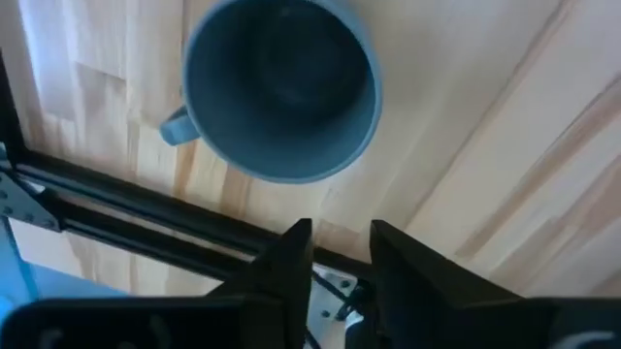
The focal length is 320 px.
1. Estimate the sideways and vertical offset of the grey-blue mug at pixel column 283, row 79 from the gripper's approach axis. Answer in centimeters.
3.1 cm to the left and 4.5 cm up
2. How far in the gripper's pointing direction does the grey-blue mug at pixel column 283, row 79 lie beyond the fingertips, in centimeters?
approx. 13.0 cm
